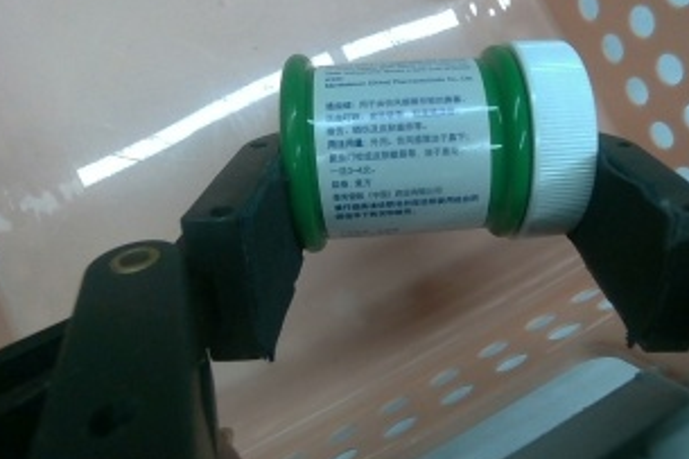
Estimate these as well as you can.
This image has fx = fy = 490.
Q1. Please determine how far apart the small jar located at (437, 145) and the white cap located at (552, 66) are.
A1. Approximately 2.6 centimeters

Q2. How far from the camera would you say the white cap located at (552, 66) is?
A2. Approximately 8.7 centimeters

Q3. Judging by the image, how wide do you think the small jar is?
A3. Approximately 3.0 centimeters

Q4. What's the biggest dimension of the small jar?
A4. Approximately 5.3 centimeters

